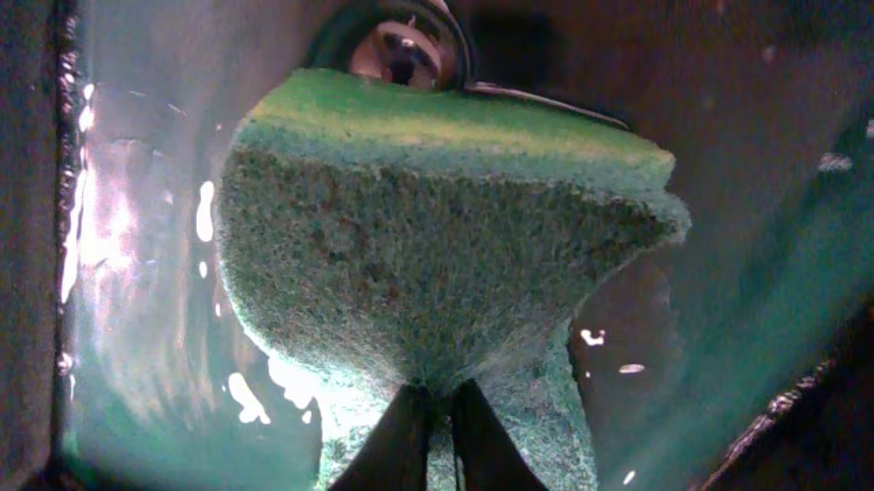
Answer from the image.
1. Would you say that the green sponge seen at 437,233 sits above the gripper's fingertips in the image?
yes
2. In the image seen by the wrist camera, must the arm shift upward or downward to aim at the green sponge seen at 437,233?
up
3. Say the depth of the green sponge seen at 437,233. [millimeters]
74 mm
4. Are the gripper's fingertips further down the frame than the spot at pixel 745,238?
yes
